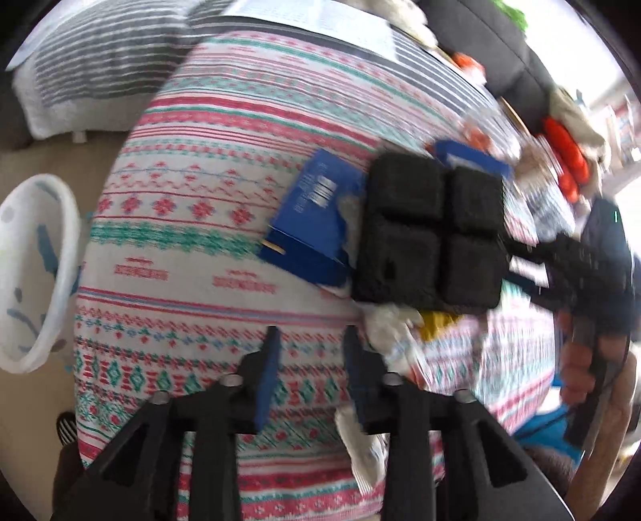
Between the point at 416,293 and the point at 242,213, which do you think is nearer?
the point at 416,293

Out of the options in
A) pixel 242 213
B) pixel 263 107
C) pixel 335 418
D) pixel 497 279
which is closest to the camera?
pixel 497 279

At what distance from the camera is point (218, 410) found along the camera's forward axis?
0.202 feet

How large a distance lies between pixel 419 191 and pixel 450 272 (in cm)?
5.2

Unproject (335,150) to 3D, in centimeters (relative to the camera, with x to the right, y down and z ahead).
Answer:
(2.0, -11.3, 21.5)

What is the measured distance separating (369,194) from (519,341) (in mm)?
307

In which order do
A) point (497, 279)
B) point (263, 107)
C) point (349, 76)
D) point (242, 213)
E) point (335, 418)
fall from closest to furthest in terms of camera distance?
1. point (497, 279)
2. point (335, 418)
3. point (242, 213)
4. point (263, 107)
5. point (349, 76)

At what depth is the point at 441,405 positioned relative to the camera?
0.218 ft

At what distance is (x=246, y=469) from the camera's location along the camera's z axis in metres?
0.11

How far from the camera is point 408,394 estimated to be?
0.07 m

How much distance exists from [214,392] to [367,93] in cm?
36.3

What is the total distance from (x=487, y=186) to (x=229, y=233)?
0.17 m

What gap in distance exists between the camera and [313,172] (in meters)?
0.17

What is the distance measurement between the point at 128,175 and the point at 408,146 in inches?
11.93

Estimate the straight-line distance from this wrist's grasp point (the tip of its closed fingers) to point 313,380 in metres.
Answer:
0.04

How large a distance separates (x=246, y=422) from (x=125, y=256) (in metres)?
0.13

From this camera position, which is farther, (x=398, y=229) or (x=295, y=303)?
(x=295, y=303)

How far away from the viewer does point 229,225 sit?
158 mm

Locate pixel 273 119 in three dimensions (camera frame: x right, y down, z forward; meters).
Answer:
(-0.038, -0.142, 0.200)

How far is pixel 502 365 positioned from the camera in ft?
0.70

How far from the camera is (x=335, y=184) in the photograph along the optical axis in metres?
0.18

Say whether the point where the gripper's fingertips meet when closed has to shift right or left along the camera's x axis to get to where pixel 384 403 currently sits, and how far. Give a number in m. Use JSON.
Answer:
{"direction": "right", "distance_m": 0.023}

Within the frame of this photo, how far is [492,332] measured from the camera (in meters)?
0.22

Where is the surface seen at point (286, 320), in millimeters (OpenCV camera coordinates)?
(-18, 32, 154)

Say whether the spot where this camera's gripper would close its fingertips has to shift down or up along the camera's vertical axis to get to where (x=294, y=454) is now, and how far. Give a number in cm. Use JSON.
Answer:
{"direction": "down", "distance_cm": 8.5}

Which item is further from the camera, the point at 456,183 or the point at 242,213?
the point at 242,213

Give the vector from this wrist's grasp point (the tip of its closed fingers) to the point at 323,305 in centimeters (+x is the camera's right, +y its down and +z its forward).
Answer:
(0.6, -1.1, 3.5)
